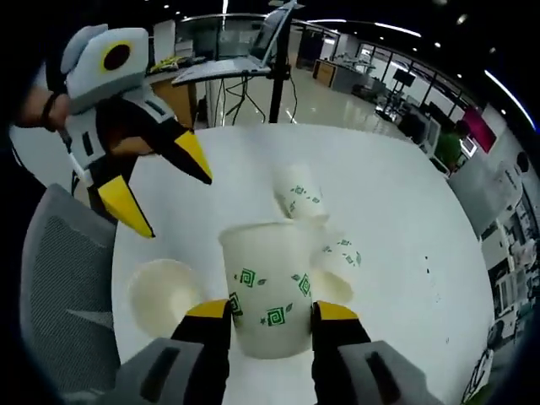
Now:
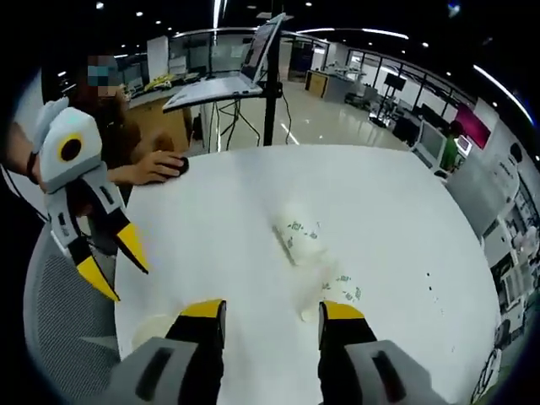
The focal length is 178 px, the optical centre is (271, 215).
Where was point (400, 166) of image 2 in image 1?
[402, 154]
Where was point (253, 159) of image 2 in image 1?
[259, 132]
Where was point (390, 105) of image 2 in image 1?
[397, 99]
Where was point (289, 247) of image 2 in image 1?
[291, 211]
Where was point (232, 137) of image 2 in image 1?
[237, 116]
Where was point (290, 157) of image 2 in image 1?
[296, 133]
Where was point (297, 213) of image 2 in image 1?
[300, 177]
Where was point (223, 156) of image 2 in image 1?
[229, 129]
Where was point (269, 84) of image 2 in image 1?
[277, 66]
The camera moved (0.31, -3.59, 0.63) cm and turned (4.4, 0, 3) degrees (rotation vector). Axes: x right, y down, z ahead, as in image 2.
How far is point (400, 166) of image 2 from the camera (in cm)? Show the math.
In image 1: (402, 154)
Lens distortion: too large to triangulate
Depth by eye: about 54.0 cm
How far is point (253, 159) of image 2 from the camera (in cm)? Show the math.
In image 1: (259, 132)
Lens distortion: too large to triangulate
Depth by eye: about 43.4 cm
